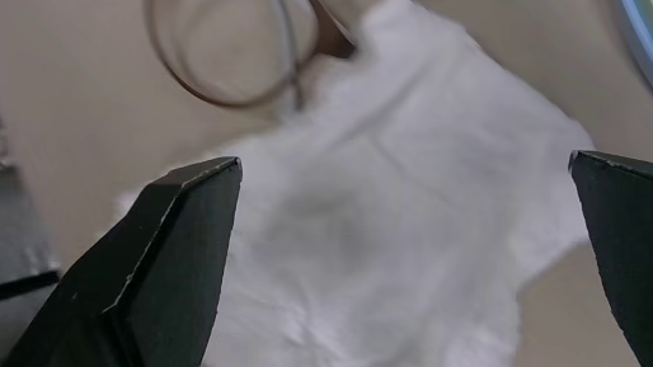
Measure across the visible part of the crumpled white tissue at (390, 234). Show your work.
Physical size ≈ 8.7 cm
Edge pixels: (235, 143), (519, 310)
Size in pixels = √((519 - 235)² + (310 - 143)²) = 329 px
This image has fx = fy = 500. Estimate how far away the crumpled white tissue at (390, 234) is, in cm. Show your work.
Depth = focal length × physical size / size in pixels = 500 × 8.7 / 329 = 13.2 cm
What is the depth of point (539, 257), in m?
0.13
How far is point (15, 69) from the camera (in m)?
0.15
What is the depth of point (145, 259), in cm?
6.4
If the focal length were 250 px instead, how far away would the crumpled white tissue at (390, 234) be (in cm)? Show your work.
Depth = focal length × physical size / size in pixels = 250 × 8.7 / 329 = 6.6 cm
